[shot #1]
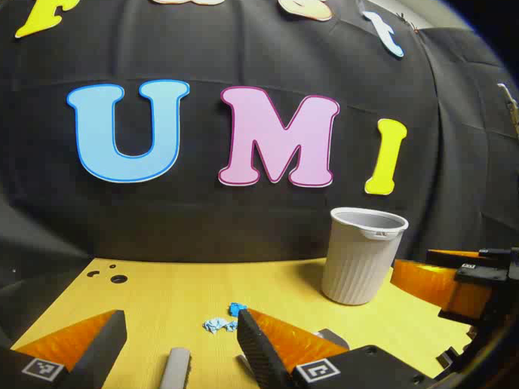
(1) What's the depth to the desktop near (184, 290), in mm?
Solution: Close to 613 millimetres.
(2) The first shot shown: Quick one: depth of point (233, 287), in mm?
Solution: Depth: 666 millimetres.
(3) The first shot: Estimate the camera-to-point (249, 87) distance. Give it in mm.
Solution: Depth: 615 millimetres.
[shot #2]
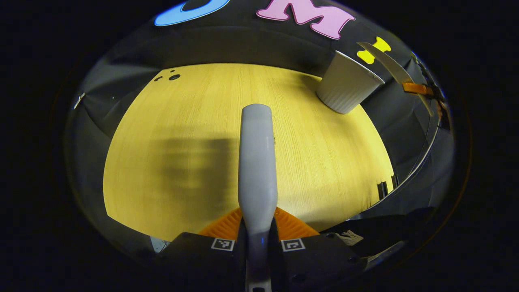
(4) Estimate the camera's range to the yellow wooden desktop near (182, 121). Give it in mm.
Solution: That's 256 millimetres.
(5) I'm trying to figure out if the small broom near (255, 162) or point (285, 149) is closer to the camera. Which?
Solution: The small broom near (255, 162).
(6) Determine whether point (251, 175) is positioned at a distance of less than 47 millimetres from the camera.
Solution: no
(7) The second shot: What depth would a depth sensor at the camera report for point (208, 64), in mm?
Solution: I'd estimate 386 millimetres.
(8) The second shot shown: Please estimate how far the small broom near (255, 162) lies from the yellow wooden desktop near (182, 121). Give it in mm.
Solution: They're about 240 millimetres apart.
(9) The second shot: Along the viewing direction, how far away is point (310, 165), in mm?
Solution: 256 millimetres or so.
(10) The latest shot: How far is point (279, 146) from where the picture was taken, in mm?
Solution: About 266 millimetres from the camera.
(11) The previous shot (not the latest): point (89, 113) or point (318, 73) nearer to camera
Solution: Point (89, 113) is nearer.
